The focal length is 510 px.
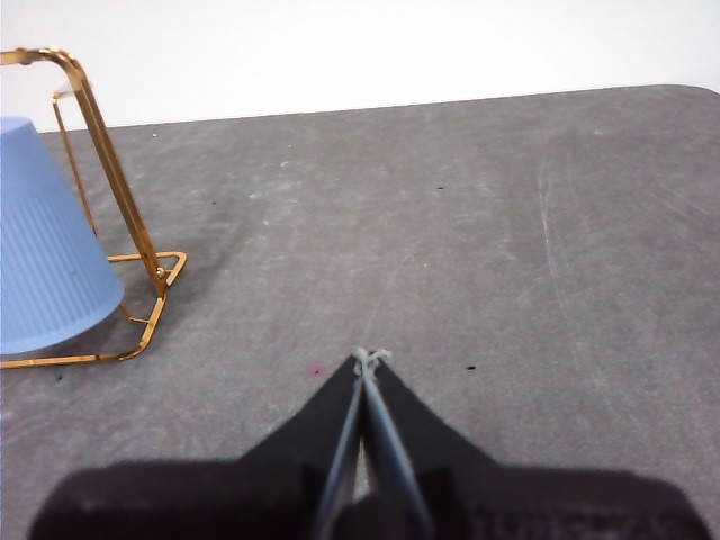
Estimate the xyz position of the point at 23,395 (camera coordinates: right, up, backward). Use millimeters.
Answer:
(-203, -75, -299)

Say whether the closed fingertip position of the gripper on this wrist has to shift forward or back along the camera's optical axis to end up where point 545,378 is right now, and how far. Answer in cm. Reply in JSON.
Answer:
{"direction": "forward", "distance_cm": 14.5}

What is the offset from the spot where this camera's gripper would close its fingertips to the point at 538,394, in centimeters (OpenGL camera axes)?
(9.0, -4.1, -13.7)

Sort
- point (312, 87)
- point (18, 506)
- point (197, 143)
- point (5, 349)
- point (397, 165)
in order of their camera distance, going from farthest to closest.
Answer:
point (312, 87), point (197, 143), point (397, 165), point (5, 349), point (18, 506)

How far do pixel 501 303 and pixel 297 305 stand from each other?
138 millimetres

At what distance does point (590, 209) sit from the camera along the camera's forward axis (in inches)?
16.82

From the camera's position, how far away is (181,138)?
667mm

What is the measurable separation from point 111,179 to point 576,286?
0.30m

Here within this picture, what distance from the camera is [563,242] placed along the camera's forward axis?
389 millimetres

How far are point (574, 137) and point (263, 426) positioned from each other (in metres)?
0.47

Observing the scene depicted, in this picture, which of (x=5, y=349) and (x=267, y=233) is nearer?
(x=5, y=349)

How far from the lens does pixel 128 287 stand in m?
0.38

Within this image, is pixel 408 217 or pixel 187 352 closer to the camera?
pixel 187 352

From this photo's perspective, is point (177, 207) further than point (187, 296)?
Yes

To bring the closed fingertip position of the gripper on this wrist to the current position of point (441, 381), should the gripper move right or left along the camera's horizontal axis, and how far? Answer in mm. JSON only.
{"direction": "right", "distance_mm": 41}

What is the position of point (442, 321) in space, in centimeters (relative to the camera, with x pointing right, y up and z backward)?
(4.7, -3.4, -32.5)

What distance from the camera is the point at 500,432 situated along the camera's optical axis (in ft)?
0.83

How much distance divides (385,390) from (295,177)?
1.489ft

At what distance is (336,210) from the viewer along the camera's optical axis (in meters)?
0.46

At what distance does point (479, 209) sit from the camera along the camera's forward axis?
0.44 m

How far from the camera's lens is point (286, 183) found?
1.715ft

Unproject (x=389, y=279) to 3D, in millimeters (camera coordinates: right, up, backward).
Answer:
(15, -8, -368)

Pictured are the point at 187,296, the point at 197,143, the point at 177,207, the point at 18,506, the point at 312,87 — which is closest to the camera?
the point at 18,506

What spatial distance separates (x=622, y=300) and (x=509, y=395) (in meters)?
0.12

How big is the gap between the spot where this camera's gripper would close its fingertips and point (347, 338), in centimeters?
18.7

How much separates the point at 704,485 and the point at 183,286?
33.7cm

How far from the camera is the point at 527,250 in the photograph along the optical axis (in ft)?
1.26
